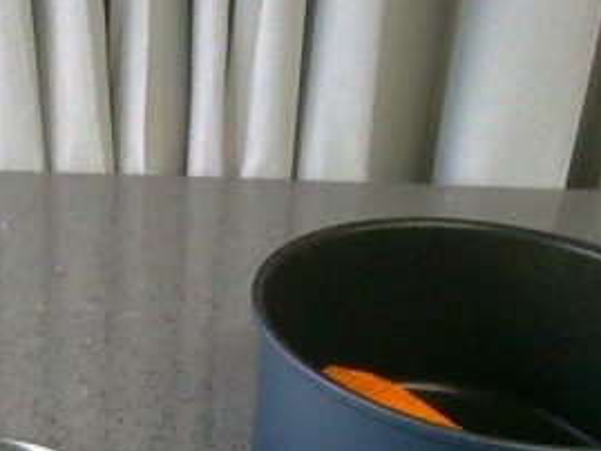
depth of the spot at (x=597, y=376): 39.3 cm
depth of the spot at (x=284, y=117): 69.7 cm
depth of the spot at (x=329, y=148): 71.0 cm
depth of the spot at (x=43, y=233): 58.0 cm
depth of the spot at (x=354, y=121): 70.1 cm
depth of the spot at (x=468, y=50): 71.6 cm
